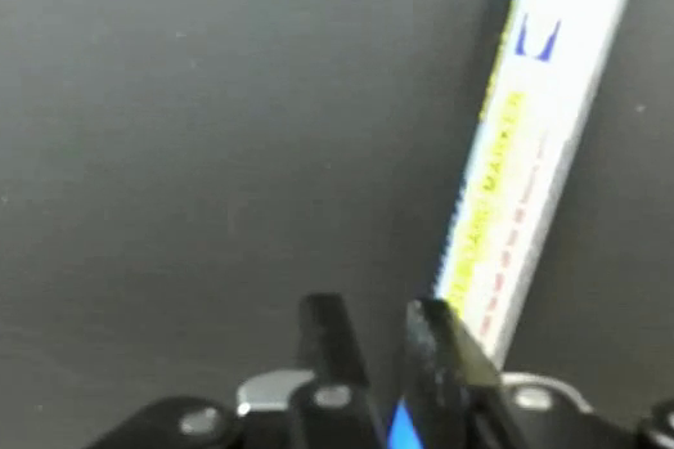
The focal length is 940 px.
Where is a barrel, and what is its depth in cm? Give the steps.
Pixel: (535, 134)
Edges: (475, 128), (574, 156)
Size in pixels = √((574 - 475)² + (156 - 128)²) = 103 px
True size ≈ 1.9 cm
Depth = focal length · true size / size in pixels = 940 · 1.9 / 103 = 17.3 cm
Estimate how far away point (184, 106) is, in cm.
19.6
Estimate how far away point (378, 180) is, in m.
0.198
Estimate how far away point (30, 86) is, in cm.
19.8
